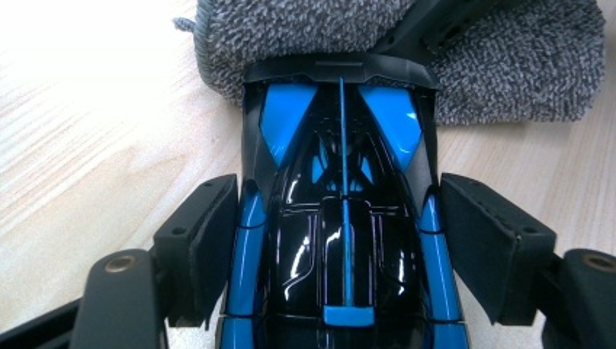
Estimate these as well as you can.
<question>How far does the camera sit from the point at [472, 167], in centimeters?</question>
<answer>13.2 centimeters.</answer>
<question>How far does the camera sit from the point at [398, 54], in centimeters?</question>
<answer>10.2 centimeters.</answer>
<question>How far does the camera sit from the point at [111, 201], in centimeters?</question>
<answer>12.2 centimeters.</answer>
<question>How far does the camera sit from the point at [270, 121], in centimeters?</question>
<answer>9.3 centimeters.</answer>
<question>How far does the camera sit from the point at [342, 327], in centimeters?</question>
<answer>6.7 centimeters.</answer>
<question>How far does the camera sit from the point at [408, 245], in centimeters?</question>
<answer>7.8 centimeters.</answer>
